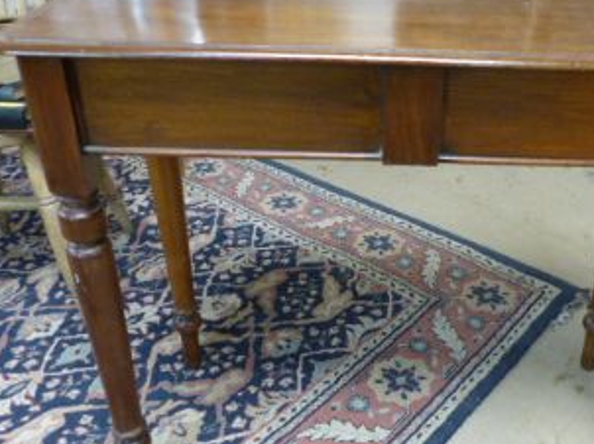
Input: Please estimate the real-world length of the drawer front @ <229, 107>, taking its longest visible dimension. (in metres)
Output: 0.365 meters
